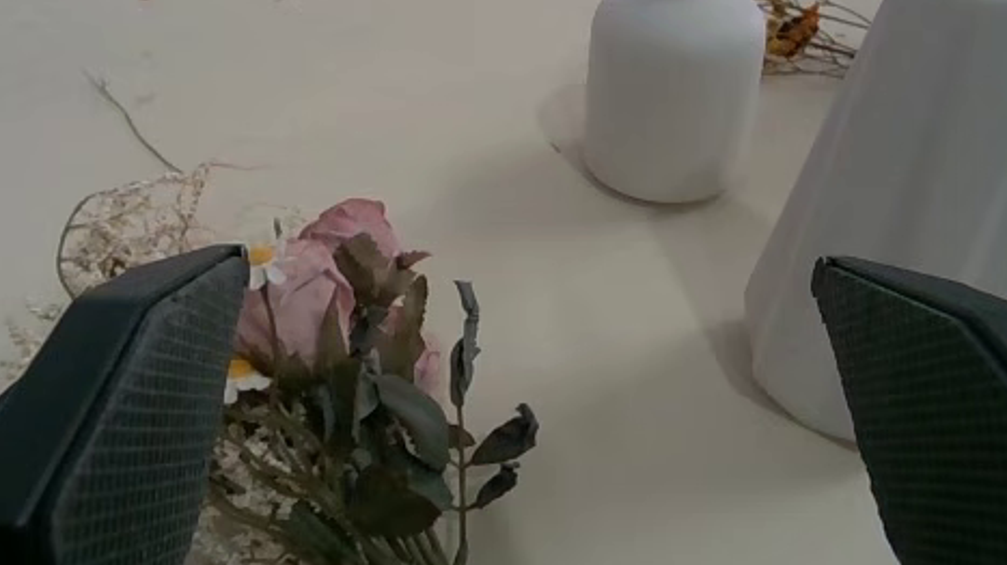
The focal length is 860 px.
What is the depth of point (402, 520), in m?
0.206
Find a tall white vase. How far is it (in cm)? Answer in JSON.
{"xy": [932, 156], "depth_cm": 22.0}
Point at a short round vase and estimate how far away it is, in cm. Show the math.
Pixel: (678, 37)
Endpoints: (589, 70), (757, 86)
Span in pixels = sqrt((757 - 589)^2 + (86 - 70)^2) = 169 px
Real span ≈ 6.8 cm
Depth = focal length * real span / span in pixels = 860 * 6.8 / 169 = 34.6 cm
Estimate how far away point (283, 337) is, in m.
0.224
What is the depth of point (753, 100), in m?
0.347
